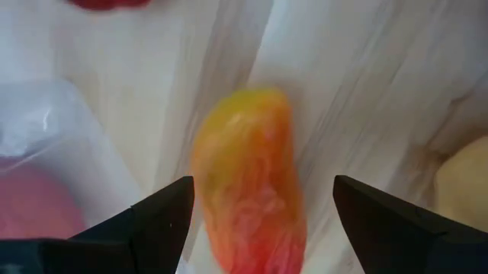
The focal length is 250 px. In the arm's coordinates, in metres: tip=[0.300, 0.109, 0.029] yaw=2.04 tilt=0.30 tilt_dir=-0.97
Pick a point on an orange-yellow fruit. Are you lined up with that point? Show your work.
Orange-yellow fruit: at (248, 183)
Where the gripper would land: (271, 175)
Gap right in the picture ≈ -0.010 m
Gap up in the picture ≈ -0.004 m
Picture right, in the arm's axes = (cos(yaw), sin(yaw)) = (cos(2.04), sin(2.04)) = (-0.452, 0.892)
Picture up, in the arm's axes = (-sin(yaw), cos(yaw)) = (-0.892, -0.452)
Move = gap right * picture right + gap up * picture up = -0.010 * (-0.452, 0.892) + (-0.004) * (-0.892, -0.452) = (0.008, -0.007) m
Target = tip + move = (0.300, 0.109) + (0.008, -0.007) = (0.308, 0.102) m
Length of the move = sqrt(0.008^2 + (-0.007)^2) = 0.011 m
Lined up (within 0.02 m)? 0.011 < 0.02, so yes
